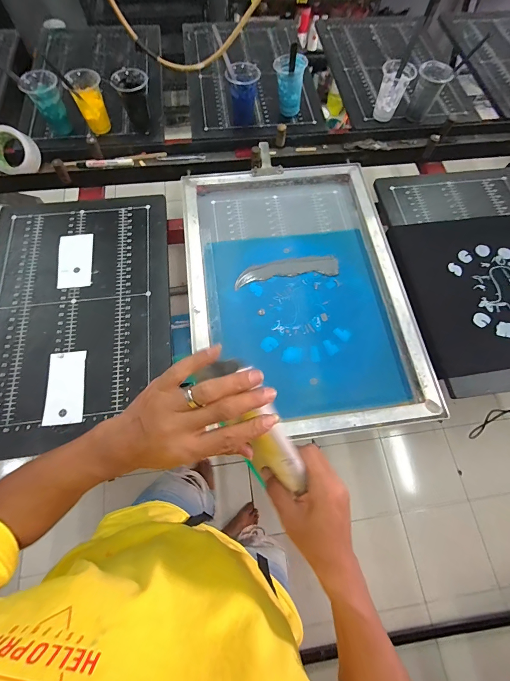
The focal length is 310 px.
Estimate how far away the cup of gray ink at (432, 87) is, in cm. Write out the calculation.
Opposite edges: (447, 64), (407, 118)
Real span ~ 19.8 cm
Apparent span = sqrt((447 - 407)**2 + (118 - 64)**2) = 67 px
Depth = focal length * real span / apparent span = 310 * 19.8 / 67 = 91.6 cm
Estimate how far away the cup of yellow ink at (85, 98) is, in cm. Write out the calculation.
Opposite edges: (79, 68), (102, 135)
Real span ~ 19.1 cm
Apparent span = sqrt((102 - 79)**2 + (135 - 68)**2) = 71 px
Depth = focal length * real span / apparent span = 310 * 19.1 / 71 = 83.4 cm
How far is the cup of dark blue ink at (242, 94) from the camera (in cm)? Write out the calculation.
Opposite edges: (245, 62), (236, 126)
Real span ~ 18.2 cm
Apparent span = sqrt((245 - 236)**2 + (126 - 62)**2) = 65 px
Depth = focal length * real span / apparent span = 310 * 18.2 / 65 = 86.8 cm
